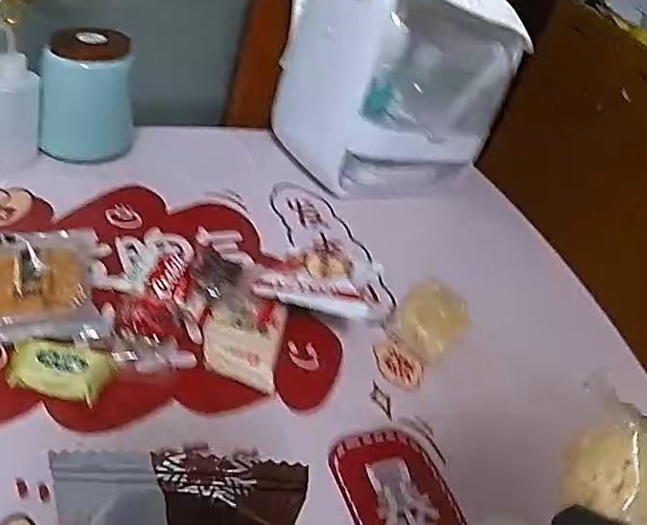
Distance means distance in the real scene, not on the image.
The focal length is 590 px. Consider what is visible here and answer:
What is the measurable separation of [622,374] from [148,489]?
0.721 m

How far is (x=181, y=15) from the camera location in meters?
0.688

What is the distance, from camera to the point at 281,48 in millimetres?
745

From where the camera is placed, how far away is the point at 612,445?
6.66 inches

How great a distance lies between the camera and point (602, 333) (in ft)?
2.397

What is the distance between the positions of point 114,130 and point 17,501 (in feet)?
1.407

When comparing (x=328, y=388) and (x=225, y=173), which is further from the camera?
(x=225, y=173)

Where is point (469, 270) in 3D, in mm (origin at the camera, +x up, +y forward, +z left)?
(-3, 704, -178)

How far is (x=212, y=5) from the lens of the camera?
69.7 cm

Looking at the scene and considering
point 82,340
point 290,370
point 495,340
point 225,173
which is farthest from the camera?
point 225,173

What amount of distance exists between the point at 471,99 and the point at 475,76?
31mm

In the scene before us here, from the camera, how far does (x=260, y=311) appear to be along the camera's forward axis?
18.87 inches

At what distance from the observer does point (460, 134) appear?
73.7 centimetres

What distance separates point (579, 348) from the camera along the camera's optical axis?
677 millimetres

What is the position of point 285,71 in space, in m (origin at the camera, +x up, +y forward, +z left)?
(0.238, 0.707, 0.035)

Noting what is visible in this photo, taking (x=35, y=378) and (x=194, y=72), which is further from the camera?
(x=194, y=72)

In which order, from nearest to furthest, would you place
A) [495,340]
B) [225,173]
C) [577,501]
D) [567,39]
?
1. [577,501]
2. [495,340]
3. [225,173]
4. [567,39]

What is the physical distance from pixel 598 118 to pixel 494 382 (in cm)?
183.9

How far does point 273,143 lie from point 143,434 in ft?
1.620

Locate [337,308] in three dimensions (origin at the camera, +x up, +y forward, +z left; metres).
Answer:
(-0.037, 0.479, -0.011)

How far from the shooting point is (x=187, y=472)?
0.105 meters

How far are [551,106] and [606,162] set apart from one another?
0.338 metres

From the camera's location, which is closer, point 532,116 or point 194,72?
point 194,72
